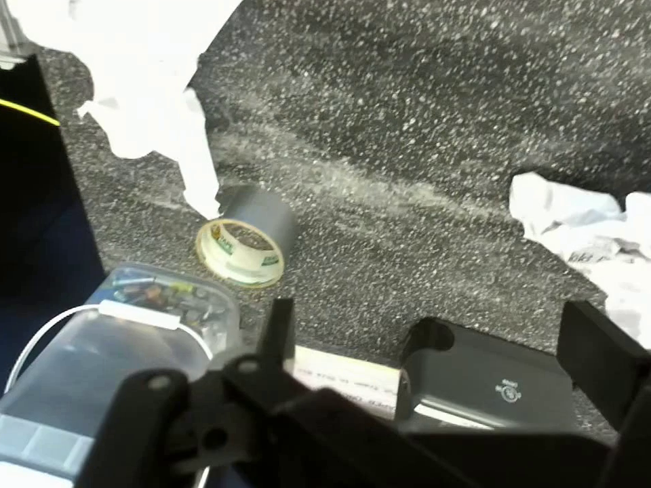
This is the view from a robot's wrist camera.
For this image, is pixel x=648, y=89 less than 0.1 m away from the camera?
no
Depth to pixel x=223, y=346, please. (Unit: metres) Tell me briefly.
Estimated at 0.546 m.
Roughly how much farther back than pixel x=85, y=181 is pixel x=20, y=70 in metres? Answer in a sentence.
It's 0.364 m farther away.
